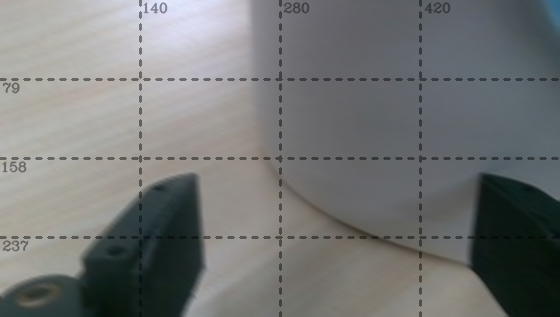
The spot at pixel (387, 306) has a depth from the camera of 141 millimetres.
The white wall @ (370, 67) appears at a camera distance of 90 millimetres.
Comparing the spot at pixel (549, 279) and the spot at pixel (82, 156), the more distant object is the spot at pixel (82, 156).
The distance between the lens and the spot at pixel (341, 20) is 86 millimetres.
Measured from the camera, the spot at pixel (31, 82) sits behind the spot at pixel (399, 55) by 98 millimetres.
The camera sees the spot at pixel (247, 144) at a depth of 173 millimetres.
